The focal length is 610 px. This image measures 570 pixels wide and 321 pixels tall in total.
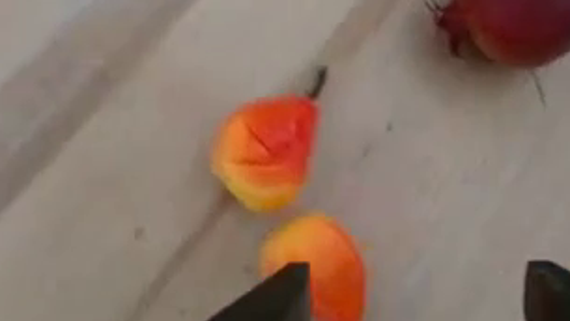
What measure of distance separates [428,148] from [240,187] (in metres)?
0.065

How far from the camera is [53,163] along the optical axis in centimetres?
18.0

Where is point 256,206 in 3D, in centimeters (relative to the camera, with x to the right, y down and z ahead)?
(-0.7, 1.3, 16.7)

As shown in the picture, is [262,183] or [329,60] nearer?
[262,183]

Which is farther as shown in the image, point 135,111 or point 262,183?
point 135,111

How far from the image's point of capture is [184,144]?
18.3 cm

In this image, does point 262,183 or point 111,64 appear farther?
point 111,64

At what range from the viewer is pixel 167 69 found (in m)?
0.186

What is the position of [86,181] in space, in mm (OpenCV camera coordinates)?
(-56, 6, 179)

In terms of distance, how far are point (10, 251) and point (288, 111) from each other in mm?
86

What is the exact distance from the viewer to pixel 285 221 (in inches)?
7.17

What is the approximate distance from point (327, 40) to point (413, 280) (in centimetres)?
8.0

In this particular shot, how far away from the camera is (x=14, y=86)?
0.182 meters

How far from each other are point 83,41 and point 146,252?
6.5 centimetres

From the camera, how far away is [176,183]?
18.2 cm

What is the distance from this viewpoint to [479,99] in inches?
7.64

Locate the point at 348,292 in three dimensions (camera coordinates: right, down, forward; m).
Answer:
(0.017, 0.035, 0.160)

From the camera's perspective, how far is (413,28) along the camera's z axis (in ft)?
0.642

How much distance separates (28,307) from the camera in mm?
173

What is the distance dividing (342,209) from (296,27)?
0.059 meters

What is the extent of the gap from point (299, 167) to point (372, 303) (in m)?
0.050
